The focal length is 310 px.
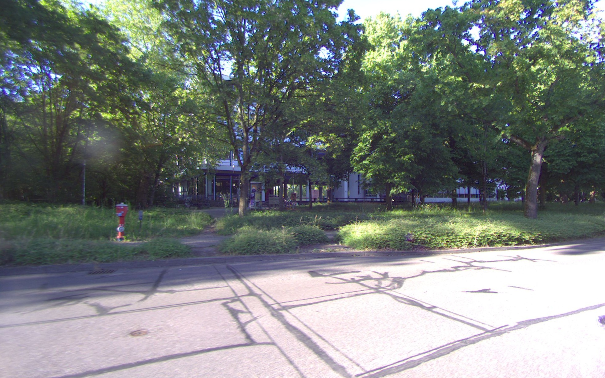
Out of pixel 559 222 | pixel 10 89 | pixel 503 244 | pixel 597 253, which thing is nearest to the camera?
pixel 597 253

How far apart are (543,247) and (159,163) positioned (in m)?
24.5

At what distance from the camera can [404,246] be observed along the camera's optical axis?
9.73m

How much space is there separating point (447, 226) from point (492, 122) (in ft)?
17.5

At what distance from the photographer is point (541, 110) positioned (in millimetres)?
12644

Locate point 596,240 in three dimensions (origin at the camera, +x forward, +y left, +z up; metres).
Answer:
(11.31, -10.63, -1.74)

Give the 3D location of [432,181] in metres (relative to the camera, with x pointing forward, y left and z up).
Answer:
(21.75, -8.93, 0.63)

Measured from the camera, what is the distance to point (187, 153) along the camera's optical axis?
87.3 ft

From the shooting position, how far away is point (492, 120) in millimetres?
12911

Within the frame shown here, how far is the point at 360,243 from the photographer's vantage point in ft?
31.9

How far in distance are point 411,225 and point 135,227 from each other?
1066 cm

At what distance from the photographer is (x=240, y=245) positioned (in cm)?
875

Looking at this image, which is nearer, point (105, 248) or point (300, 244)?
point (105, 248)

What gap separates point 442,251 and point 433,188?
12680 millimetres

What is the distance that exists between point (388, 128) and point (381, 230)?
12.0 metres

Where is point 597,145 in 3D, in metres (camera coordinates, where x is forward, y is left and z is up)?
(24.03, -22.71, 3.45)

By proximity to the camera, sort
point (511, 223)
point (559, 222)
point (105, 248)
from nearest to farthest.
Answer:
point (105, 248), point (511, 223), point (559, 222)

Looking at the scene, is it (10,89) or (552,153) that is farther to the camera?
(552,153)

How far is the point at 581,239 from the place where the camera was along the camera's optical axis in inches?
480

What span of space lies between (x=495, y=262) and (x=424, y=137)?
13447mm

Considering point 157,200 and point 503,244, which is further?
point 157,200

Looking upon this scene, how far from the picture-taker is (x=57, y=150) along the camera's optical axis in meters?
21.8

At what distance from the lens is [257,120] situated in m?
16.2
